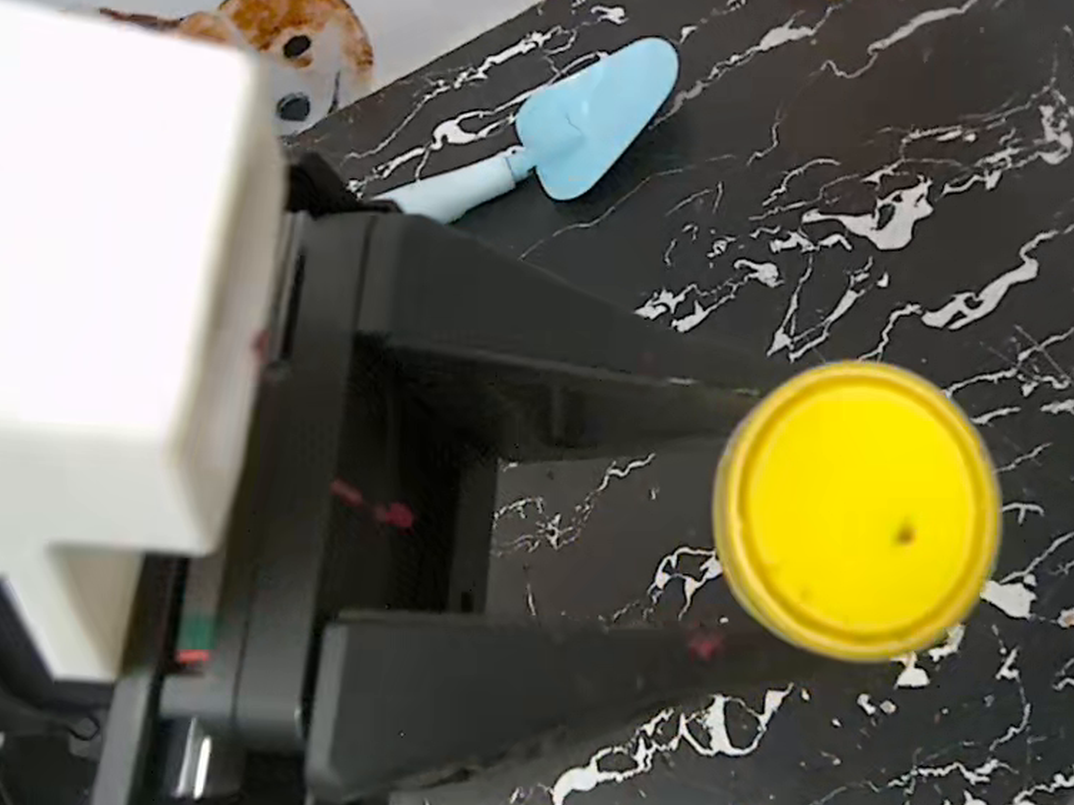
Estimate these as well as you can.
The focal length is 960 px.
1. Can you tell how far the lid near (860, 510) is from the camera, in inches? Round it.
4 inches
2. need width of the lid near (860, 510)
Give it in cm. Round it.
3 centimetres
